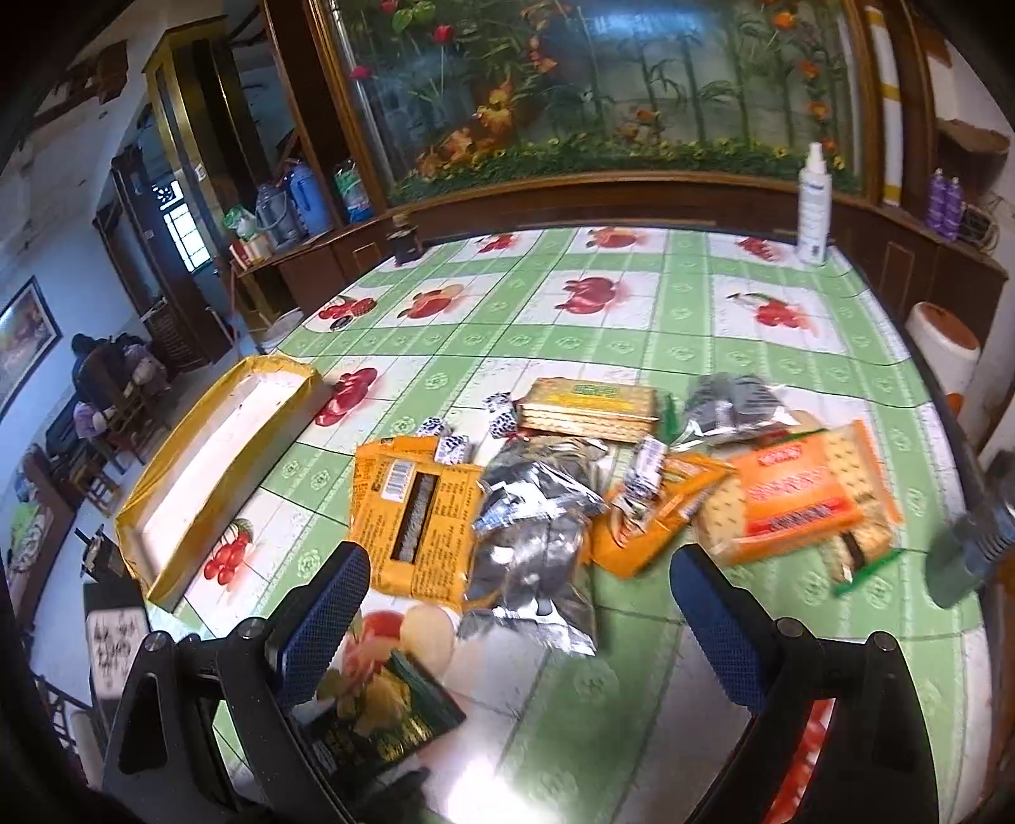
If you convert top-origin pixel y to y-up coordinates using y' = height - y, which has the smaller y', the white spray bottle at pixel [814, 203] or the silver foil packs? the silver foil packs
Which way would a fan aimed from the silver foil packs at the white spray bottle at pixel [814, 203] push the air, right or left as seen by the camera? right
Imagine a barrier running down the right edge of the frame. Which would be nearer to it sideways, the white spray bottle at pixel [814, 203] or the long cracker pack? the white spray bottle
Taking the top-left corner as the origin, which would have the minimum y pixel coordinate, the long cracker pack or the silver foil packs? the long cracker pack
